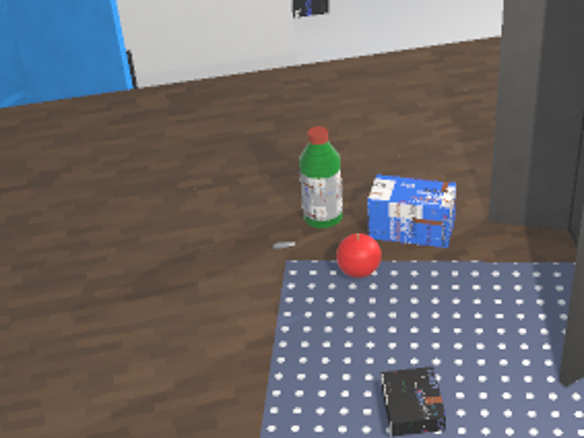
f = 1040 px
Operator: Compute the norm of the vector from pixel x=521, y=288 to the bottle at x=320, y=180. A rough figure will do.
Robot: ~1 foot
Operator: Compute the norm of the vector from the box at x=413, y=401 to pixel x=446, y=118. A rough figure will do.
Robot: ~2 feet
Operator: Compute the norm of the vector from pixel x=135, y=352 to pixel x=556, y=110. A rough figure will do.
Robot: ~2 feet
